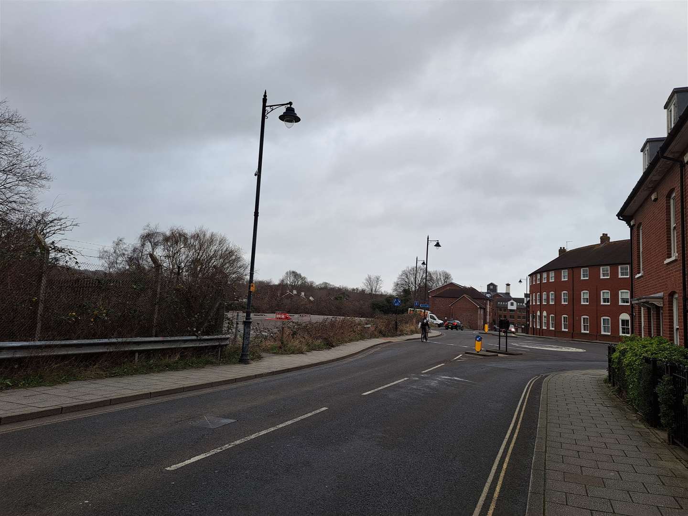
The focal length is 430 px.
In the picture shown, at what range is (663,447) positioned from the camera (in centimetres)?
631

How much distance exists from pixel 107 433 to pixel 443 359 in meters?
15.0

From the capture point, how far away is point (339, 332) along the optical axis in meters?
24.5

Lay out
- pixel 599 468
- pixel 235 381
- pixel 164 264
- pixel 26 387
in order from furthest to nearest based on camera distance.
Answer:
pixel 164 264
pixel 235 381
pixel 26 387
pixel 599 468

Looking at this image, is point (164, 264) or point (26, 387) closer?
point (26, 387)

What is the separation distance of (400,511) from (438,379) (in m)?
9.05

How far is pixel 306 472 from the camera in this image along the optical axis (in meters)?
4.77

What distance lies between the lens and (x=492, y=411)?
8.78 m

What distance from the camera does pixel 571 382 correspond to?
13688 millimetres

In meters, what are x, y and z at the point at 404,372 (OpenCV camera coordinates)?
(1.93, 3.68, 13.71)

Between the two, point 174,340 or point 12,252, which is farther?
point 174,340

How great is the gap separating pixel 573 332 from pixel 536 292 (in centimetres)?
1149

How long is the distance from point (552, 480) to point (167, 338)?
31.5 ft

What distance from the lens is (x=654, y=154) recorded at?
51.4 feet

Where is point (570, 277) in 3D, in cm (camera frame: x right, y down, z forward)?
(2877, 252, 5447)

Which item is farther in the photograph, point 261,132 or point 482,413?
point 261,132

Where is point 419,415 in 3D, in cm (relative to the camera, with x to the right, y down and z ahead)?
(139, 290, 788)

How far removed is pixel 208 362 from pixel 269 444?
7.37 metres

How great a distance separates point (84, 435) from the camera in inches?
224

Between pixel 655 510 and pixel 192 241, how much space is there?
24.0m

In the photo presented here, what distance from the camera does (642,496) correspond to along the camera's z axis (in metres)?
4.49

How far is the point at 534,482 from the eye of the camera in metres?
4.79

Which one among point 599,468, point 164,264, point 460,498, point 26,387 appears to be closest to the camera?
point 460,498
